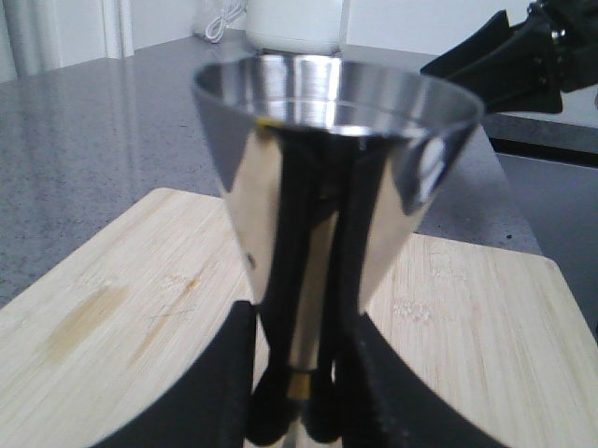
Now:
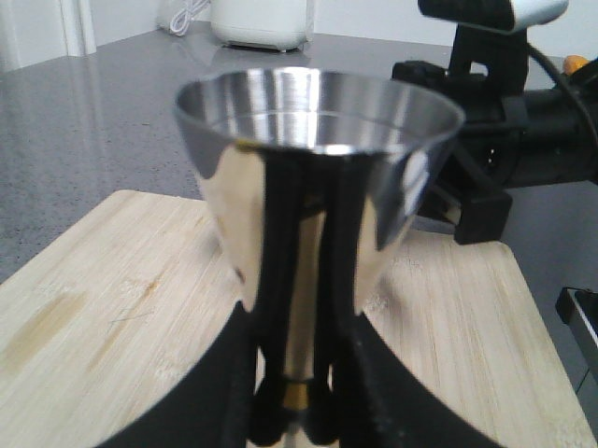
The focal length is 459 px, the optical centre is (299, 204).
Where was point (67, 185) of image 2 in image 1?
[107, 181]
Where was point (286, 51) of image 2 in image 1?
hidden
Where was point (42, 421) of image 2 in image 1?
[85, 412]
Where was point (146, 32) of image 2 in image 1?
[182, 38]
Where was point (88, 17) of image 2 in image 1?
[127, 21]
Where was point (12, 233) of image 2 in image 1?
[54, 226]
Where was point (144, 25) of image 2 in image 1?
[180, 31]
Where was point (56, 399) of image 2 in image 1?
[99, 390]
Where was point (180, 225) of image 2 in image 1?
[219, 225]
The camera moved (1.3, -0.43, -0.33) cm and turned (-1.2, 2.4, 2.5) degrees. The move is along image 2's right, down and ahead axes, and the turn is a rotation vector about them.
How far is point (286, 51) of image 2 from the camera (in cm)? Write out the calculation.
Match in image 1: hidden, so can't triangulate
Estimated depth: about 97.2 cm
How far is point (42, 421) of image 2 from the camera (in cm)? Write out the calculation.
Match in image 1: (85, 412)
Lens distortion: small
With the camera's turn undone = (85, 412) rotated by (1.2, -2.4, -2.5) degrees = (73, 414)
Parallax in x = 73 - 42 = 31 px
Pixels from centre = 73 - 299 = -226 px
Depth = (focal length * move right - pixels from centre * move ahead) / parallax = (459 * 1.3 - (-226) * (-0.33)) / 31 = (596.7 - 74.58) / 31 = 522.12 / 31 = 16.8 cm
